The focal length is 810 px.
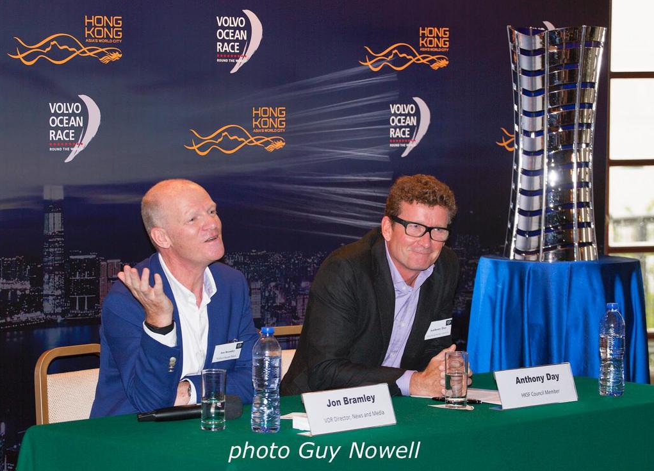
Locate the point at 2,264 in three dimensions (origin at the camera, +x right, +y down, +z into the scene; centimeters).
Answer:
(-158, 14, 394)

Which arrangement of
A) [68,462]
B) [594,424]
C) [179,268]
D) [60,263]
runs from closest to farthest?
[68,462] → [594,424] → [179,268] → [60,263]

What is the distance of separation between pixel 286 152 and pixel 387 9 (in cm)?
105

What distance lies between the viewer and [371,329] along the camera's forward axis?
111 inches

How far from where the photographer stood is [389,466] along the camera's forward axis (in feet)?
6.18

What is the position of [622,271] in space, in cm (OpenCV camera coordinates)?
(124, 15, 340)

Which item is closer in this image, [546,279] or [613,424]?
[613,424]

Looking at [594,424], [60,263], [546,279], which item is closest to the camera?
[594,424]

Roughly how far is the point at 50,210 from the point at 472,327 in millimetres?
2134

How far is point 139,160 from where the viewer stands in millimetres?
4191

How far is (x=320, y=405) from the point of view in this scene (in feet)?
6.33

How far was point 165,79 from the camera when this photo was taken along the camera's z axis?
4.25 m

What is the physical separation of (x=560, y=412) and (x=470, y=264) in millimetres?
2701

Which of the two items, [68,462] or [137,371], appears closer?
[68,462]

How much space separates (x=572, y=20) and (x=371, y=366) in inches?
128

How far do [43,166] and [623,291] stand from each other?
2.79 metres

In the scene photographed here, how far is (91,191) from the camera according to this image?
4.11 metres

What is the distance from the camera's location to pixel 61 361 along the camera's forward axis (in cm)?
421

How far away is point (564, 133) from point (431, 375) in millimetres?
1460

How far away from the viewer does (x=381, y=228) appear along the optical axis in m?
2.90

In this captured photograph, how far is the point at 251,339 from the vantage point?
2771 mm

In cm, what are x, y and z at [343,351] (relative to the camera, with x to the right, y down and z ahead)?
(5, 38, 266)

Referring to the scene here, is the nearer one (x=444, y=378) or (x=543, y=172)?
(x=444, y=378)
